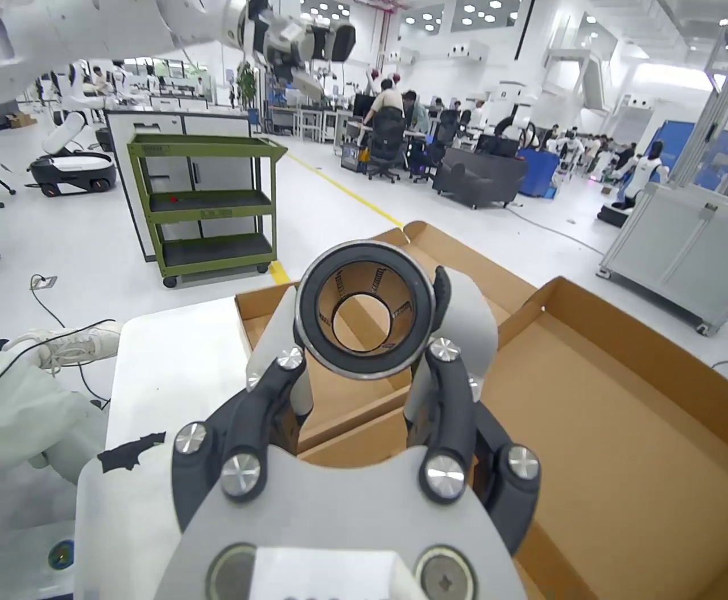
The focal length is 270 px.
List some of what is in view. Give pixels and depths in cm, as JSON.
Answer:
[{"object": "open cardboard box", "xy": [596, 433], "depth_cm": 27.4}, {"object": "hollow metal sleeve", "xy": [365, 253], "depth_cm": 10.7}, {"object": "white table", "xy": [169, 352], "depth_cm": 48.5}, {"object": "green cart", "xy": [206, 205], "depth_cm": 140.2}]

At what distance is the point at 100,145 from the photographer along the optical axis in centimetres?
306.3

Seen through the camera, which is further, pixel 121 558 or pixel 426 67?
pixel 426 67

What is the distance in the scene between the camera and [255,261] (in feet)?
5.335

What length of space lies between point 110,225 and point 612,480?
9.253 feet

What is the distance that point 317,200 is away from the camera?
273.1 centimetres

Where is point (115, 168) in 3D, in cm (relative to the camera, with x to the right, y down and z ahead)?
(-240.7, -119.2, 260.7)

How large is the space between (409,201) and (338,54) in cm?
269.9

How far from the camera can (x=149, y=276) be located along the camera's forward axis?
1557 mm

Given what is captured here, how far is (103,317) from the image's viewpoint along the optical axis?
126.6 cm

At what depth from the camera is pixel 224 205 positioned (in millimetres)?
1427

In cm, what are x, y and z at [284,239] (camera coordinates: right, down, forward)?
(-53.6, -35.8, 205.1)

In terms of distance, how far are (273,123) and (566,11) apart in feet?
16.878

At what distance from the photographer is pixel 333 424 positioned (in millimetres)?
340

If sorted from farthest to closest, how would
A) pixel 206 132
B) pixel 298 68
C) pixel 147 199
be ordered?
pixel 206 132 > pixel 147 199 > pixel 298 68

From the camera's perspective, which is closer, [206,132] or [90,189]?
[206,132]

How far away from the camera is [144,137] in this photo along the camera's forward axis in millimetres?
1263

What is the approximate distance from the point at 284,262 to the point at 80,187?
2.301m
